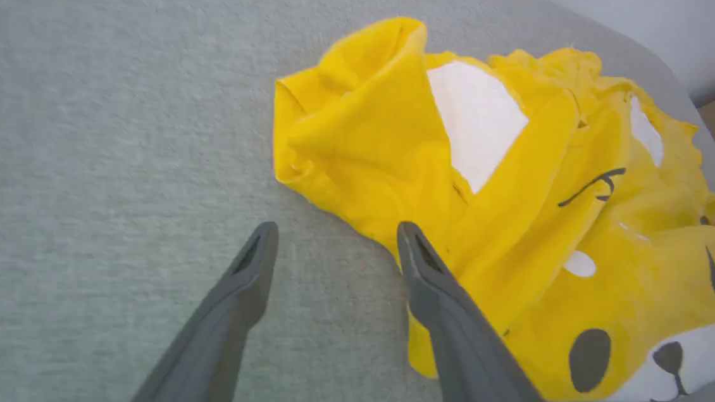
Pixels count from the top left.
Prompt: Is it the spot at pixel x=78, y=393 or the spot at pixel x=517, y=39 that's closer to the camera?
Response: the spot at pixel x=78, y=393

Prompt: What distance separates the spot at pixel x=581, y=170 from the camera?
Response: 16.4 cm

Prompt: Report the point-to-point distance between the spot at pixel x=206, y=337 and the spot at pixel x=517, y=39.
Response: 31.2 cm

Prompt: Camera distance of the spot at pixel x=95, y=204?
Response: 10.7 cm

